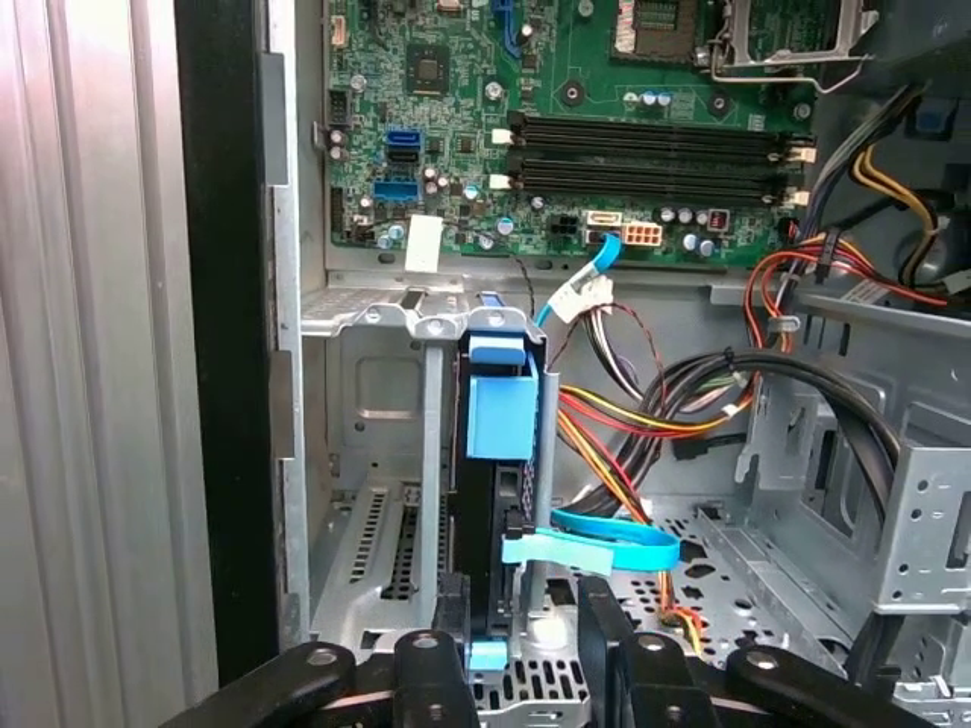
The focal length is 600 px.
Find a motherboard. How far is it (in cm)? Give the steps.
Location: (543, 125)
Opposite edges: (328, 134), (807, 134)
Apparent span = 807 - 328 = 479 px
Actual span ≈ 23.9 cm
Distance from the camera = focal length * actual span / apparent span = 600 * 23.9 / 479 = 29.9 cm
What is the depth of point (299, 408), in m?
0.171
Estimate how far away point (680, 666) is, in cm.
10.0
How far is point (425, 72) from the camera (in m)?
0.287
